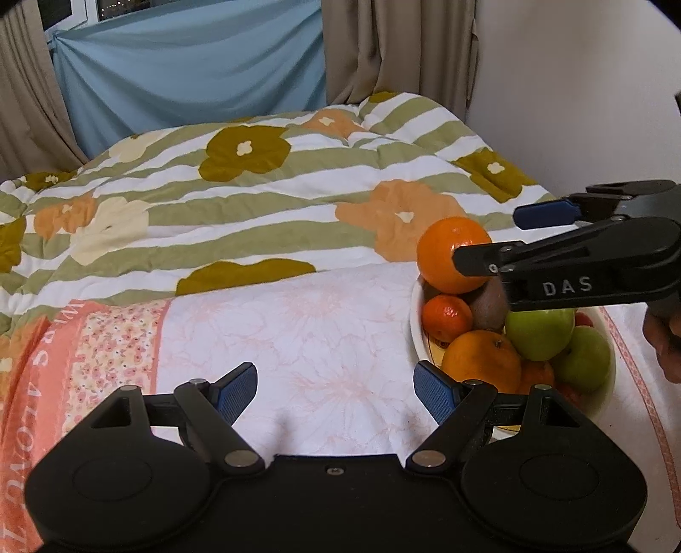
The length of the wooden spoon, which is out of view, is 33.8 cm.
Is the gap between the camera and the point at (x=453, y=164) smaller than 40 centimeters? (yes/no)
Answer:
no
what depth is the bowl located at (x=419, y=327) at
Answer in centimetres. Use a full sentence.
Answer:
The camera sees the bowl located at (x=419, y=327) at a depth of 22.6 centimeters.
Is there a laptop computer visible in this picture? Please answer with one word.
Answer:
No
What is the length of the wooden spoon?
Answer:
33.8 cm
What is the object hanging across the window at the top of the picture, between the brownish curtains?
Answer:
A light blue cloth.
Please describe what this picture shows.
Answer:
A black gripper is positioned over a bed with a striped floral cover, while another gripper marked "DAS" holds an orange fruit above a bowl of assorted fruit on the right.
